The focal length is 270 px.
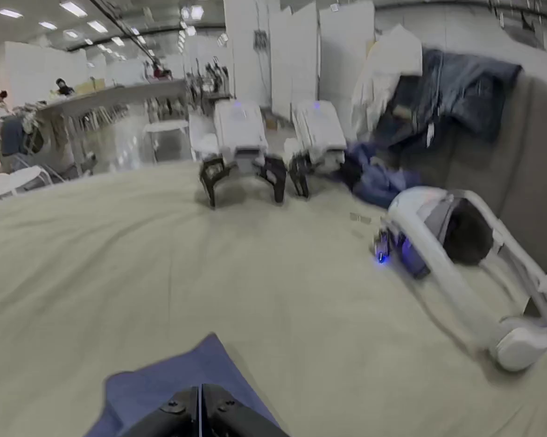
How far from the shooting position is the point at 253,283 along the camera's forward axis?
28.7 centimetres

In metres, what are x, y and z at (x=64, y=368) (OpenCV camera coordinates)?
(-0.184, 0.131, 0.157)

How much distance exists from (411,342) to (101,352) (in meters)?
0.304

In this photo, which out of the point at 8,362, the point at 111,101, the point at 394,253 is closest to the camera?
the point at 8,362

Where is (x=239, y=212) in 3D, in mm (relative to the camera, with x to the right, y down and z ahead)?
(-55, -11, 434)

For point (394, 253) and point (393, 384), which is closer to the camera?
point (393, 384)

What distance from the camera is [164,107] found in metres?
5.331

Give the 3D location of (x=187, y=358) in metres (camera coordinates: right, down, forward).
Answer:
(-0.069, 0.117, 0.193)

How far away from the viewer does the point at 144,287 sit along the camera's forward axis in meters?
0.264

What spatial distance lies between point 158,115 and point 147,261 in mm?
5976

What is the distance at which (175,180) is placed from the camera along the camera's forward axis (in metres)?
0.552

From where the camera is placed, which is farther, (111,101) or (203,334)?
(111,101)

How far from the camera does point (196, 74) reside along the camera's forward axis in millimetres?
5774

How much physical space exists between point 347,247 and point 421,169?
14.71 inches

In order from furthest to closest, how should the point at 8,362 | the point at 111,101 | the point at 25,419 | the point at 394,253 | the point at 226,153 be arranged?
the point at 111,101, the point at 226,153, the point at 394,253, the point at 8,362, the point at 25,419

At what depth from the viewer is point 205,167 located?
0.473 m

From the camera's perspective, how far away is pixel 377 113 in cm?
63.4

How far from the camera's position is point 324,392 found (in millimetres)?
181

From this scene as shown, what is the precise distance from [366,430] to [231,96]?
6068mm

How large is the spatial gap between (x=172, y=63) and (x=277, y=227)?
22.322ft

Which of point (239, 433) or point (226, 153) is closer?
point (239, 433)

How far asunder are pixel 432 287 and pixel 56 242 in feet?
1.843

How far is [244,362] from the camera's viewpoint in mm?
198
